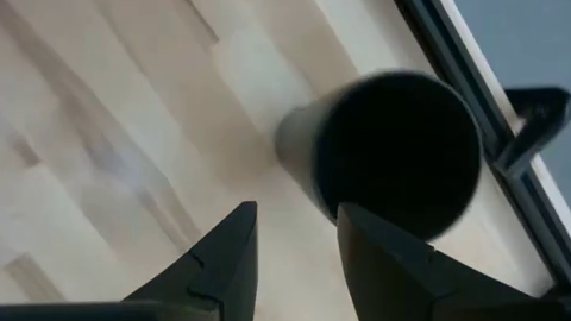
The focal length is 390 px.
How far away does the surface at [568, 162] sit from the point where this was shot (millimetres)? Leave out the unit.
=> 1366
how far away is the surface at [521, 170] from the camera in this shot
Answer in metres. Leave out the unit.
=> 0.293
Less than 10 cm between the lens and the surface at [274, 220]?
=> No.
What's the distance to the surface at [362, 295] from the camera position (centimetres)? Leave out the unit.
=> 9.0
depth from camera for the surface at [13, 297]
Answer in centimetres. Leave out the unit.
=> 25.5
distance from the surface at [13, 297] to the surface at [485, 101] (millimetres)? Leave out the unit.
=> 366
